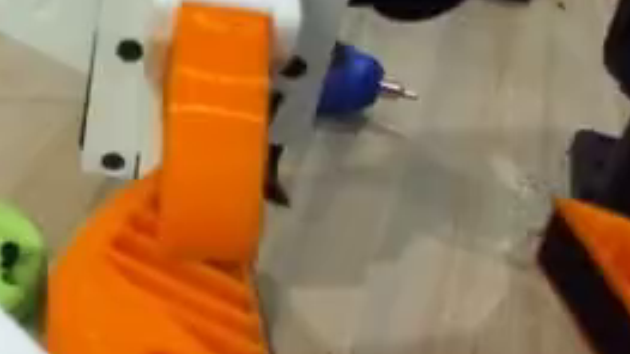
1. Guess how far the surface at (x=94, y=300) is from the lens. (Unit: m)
I'd say 0.145m.
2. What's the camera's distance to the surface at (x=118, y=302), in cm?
I'd say 14.6cm.
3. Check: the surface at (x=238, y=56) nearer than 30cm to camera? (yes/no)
Yes.
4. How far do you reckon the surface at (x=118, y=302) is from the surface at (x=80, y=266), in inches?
My estimate is 0.5in.
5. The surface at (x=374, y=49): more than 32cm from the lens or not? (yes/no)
Yes.
